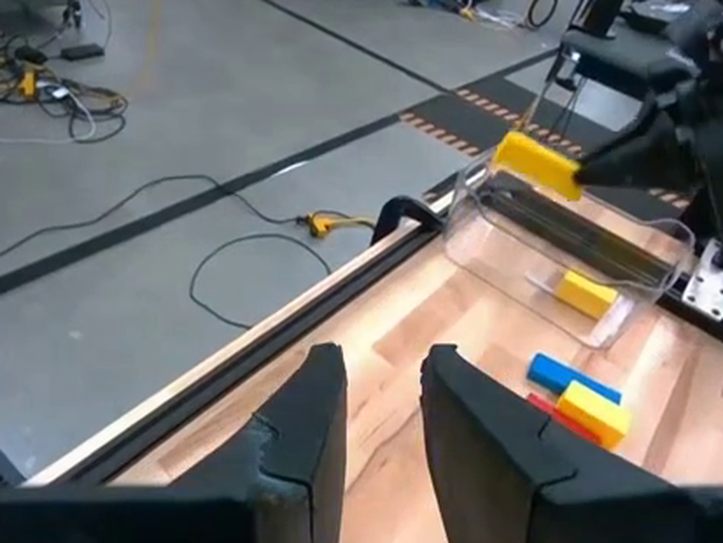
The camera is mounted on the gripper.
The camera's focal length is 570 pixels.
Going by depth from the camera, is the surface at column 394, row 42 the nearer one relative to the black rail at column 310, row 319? No.
